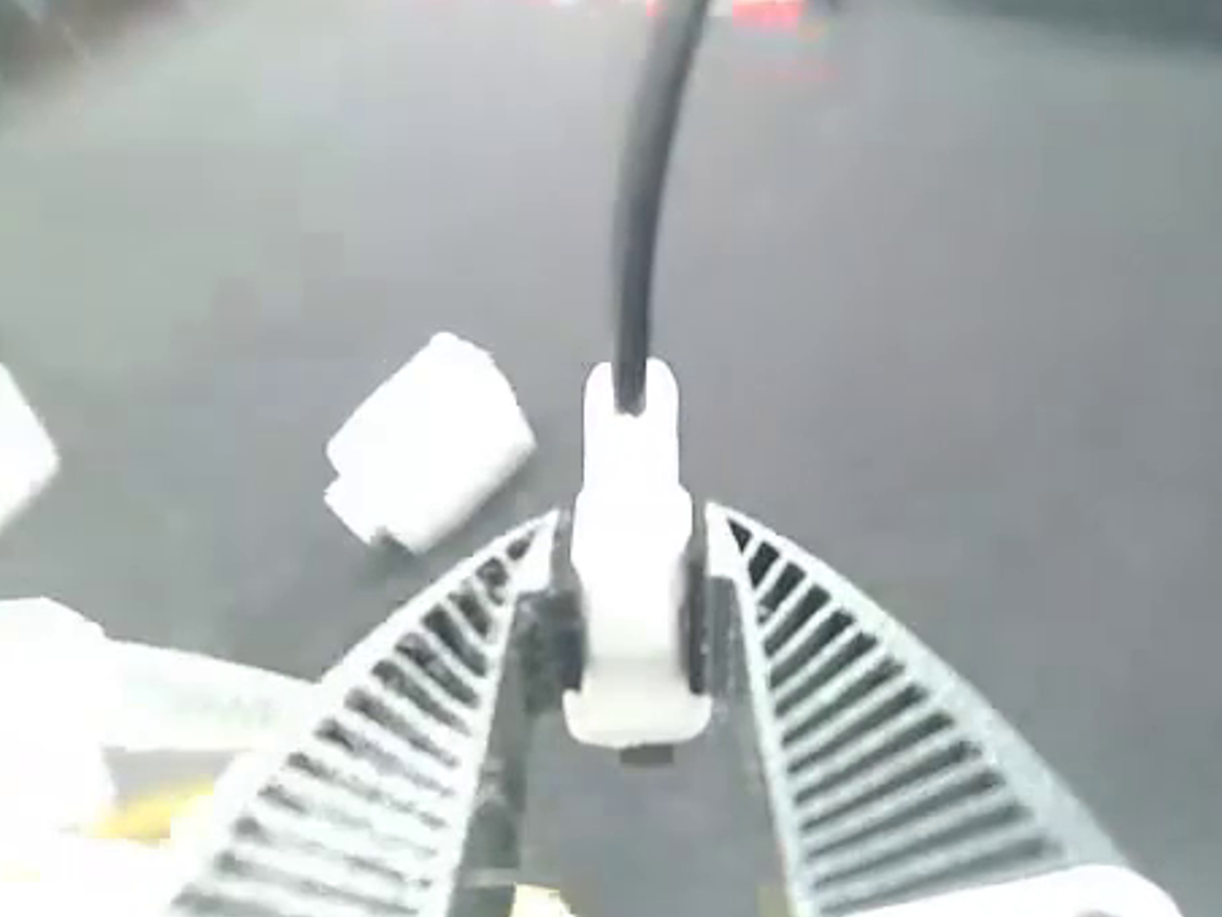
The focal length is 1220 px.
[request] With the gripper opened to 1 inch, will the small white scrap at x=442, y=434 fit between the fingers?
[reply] no
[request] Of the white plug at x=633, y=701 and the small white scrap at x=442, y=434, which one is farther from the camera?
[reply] small white scrap
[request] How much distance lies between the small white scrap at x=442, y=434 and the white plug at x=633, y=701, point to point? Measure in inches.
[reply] 8.7
